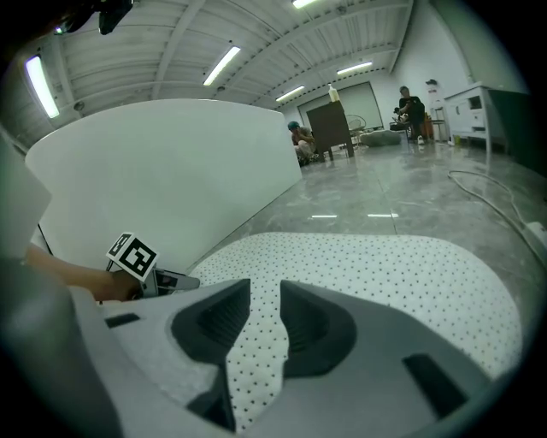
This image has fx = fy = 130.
Prompt: What is the depth value of the spot at pixel (188, 140)?
[1] 83 centimetres
[2] 55 centimetres
[3] 36 centimetres
[4] 126 centimetres
Response: 3

Prompt: Find the distance between the spot at pixel (306, 269) and the spot at pixel (254, 230).
[1] 27 centimetres
[2] 39 centimetres
Response: 1

Prompt: Work out whether the spot at pixel (254, 230) or the spot at pixel (256, 161) is the more distant one.
[1] the spot at pixel (254, 230)
[2] the spot at pixel (256, 161)
Response: 2

Prompt: Depth estimate for the spot at pixel (263, 330), please.
[1] 27 centimetres
[2] 15 centimetres
Response: 2

Prompt: Work out which of the spot at pixel (328, 197) and the spot at pixel (278, 127) is closer to the camera.
[1] the spot at pixel (278, 127)
[2] the spot at pixel (328, 197)
Response: 2

Prompt: what is distance of the spot at pixel (306, 269) to the camera
[1] 16 centimetres
[2] 22 centimetres
[3] 11 centimetres
Response: 2

Prompt: Quick check: how far is the spot at pixel (278, 127) from the spot at pixel (263, 330)?
[1] 103 centimetres
[2] 52 centimetres
Response: 1

